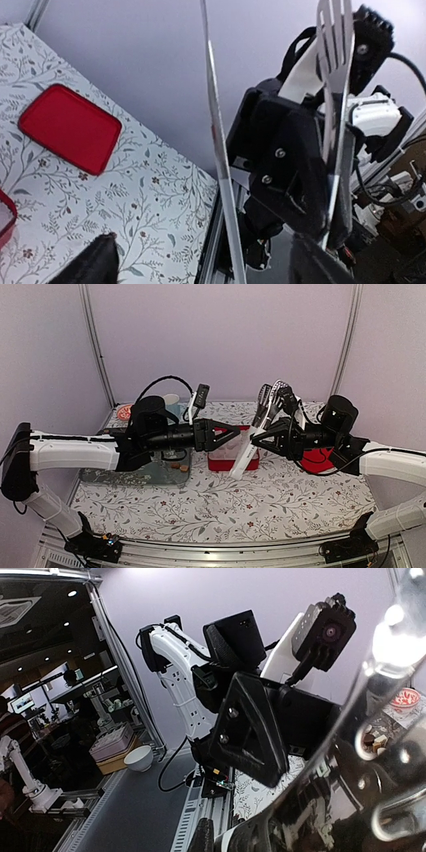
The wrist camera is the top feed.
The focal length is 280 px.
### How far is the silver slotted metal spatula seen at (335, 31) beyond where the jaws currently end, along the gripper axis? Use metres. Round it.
About 0.09 metres.

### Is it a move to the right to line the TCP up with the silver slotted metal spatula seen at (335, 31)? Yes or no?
Yes.

